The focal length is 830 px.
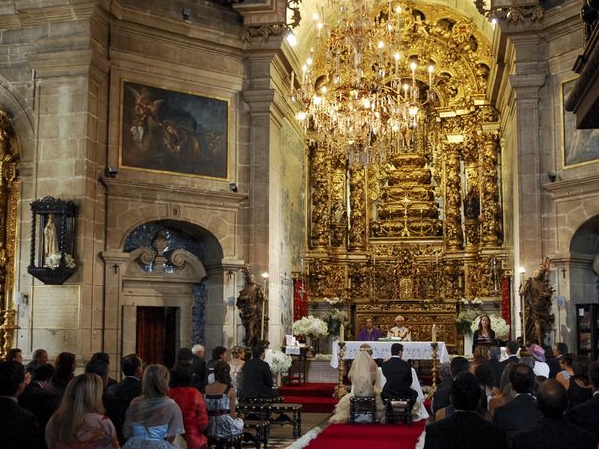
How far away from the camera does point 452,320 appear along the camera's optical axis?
22.5 meters

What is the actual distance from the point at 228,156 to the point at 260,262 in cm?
239

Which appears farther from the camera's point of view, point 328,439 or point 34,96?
point 34,96

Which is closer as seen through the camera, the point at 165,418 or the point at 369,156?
the point at 165,418

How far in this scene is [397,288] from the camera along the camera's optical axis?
23098mm

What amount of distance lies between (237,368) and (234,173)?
5.78m

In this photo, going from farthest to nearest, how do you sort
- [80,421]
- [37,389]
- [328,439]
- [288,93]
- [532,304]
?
[288,93], [532,304], [328,439], [37,389], [80,421]

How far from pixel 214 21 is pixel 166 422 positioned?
13.1 m

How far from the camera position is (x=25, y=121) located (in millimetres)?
15820

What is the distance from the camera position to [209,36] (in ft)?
58.4

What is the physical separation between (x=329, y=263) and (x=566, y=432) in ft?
62.2

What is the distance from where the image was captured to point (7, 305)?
1553 centimetres

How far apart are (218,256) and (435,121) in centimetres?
905

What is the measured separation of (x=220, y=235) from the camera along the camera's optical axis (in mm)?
17671

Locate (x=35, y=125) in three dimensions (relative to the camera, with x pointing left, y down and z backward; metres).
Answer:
(4.96, -1.86, -15.71)

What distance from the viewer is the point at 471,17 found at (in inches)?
919

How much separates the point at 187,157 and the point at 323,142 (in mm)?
6132

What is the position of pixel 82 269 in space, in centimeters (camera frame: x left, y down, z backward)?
(399, 83, -1536)

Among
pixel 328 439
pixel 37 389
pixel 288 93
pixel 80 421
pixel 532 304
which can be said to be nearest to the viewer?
pixel 80 421

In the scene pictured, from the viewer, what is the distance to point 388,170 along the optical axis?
2413cm

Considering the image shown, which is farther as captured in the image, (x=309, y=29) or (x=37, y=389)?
(x=309, y=29)

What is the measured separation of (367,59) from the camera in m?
17.1

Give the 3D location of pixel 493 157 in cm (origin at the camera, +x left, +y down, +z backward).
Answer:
(-536, -185, -2285)
